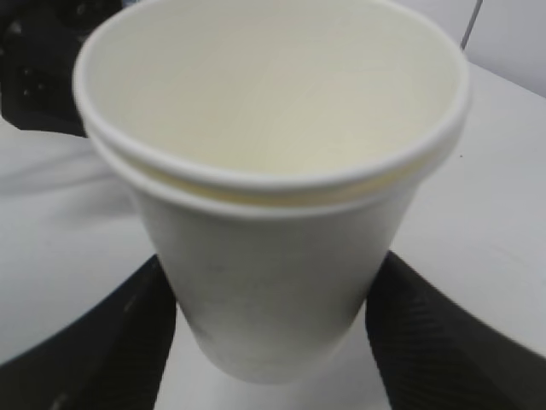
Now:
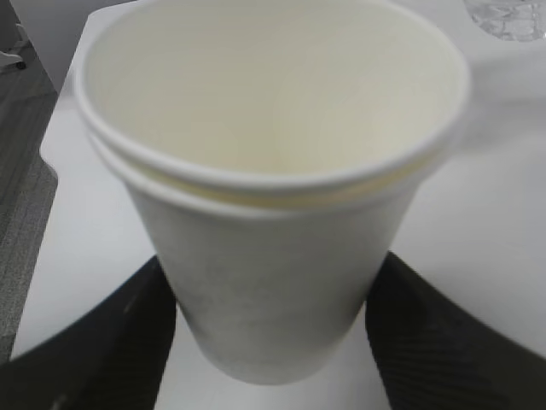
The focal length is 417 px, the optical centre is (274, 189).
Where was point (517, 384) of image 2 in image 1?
on the gripper
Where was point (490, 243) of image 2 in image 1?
hidden
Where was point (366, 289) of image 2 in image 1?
on the gripper
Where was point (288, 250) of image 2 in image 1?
moved
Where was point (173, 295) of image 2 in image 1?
on the gripper
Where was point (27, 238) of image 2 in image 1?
out of view
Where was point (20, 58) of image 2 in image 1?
out of view
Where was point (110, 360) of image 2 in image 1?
on the gripper
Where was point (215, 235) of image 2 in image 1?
moved
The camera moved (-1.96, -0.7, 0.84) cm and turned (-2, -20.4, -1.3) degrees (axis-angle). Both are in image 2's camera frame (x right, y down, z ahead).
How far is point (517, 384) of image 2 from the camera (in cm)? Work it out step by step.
In image 1: it moves with the camera, so can't triangulate
Depth ≈ 6.1 cm
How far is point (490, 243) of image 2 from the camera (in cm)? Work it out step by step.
In image 1: hidden, so can't triangulate
Depth ≈ 22.0 cm
